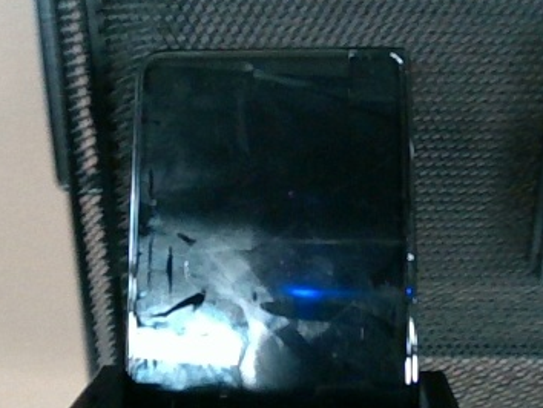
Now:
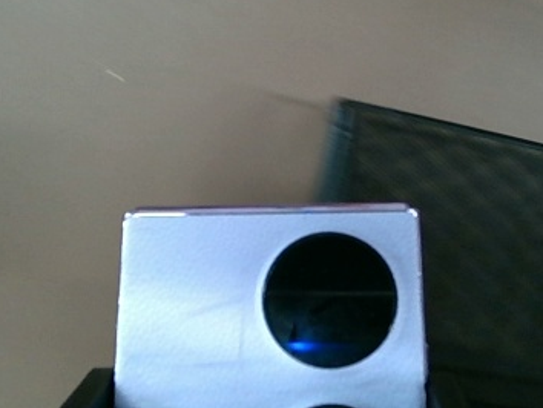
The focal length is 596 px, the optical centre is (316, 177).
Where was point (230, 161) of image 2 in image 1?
out of view
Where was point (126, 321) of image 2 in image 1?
moved
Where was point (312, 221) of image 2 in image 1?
moved
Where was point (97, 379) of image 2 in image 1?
on the gripper
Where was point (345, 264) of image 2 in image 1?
moved
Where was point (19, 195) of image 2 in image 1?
out of view
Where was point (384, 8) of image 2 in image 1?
out of view
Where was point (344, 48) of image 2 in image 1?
out of view
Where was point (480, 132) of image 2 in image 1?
out of view
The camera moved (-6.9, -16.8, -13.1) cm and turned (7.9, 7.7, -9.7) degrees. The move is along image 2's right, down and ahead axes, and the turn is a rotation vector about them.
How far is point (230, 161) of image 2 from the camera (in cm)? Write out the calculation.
In image 1: out of view, so can't triangulate
Estimated depth: about 40.2 cm
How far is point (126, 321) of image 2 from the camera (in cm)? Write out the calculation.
In image 1: it moved, so can't triangulate
Estimated depth: about 14.2 cm
